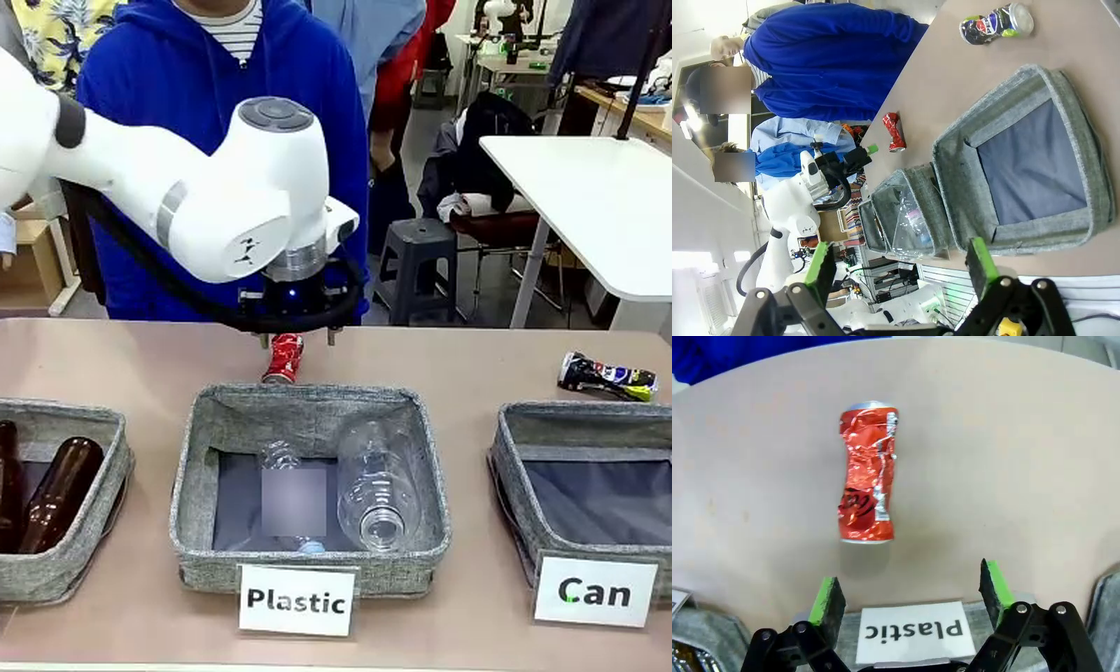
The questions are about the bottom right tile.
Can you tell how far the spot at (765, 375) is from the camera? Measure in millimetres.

246 millimetres

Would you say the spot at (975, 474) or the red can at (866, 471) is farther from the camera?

The spot at (975, 474)

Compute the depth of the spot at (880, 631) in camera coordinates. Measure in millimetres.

229 millimetres

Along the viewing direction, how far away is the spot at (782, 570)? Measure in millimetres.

264 millimetres

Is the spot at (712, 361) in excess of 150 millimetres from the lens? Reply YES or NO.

YES

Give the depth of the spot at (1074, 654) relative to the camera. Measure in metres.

0.063 metres

